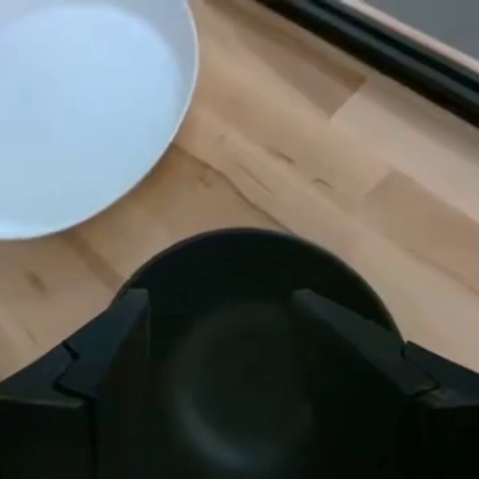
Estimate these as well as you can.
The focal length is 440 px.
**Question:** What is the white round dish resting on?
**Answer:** A wooden surface

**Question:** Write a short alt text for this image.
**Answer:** Dark gripper fingers over a black bowl on a wooden surface, with a white dish nearby.

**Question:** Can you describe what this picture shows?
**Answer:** A close view from above of a black bowl between two dark gripper fingers, with a white round dish to the upper left on a light wooden surface and a dark strip along the upper right corner.

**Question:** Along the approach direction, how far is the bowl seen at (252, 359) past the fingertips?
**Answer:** Roughly 11.4 cm.

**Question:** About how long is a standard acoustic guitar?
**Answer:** A full-size acoustic guitar is about one metre long.

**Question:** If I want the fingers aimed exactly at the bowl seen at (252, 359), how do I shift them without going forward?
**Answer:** 2.6 cm right, 9.7 cm down.

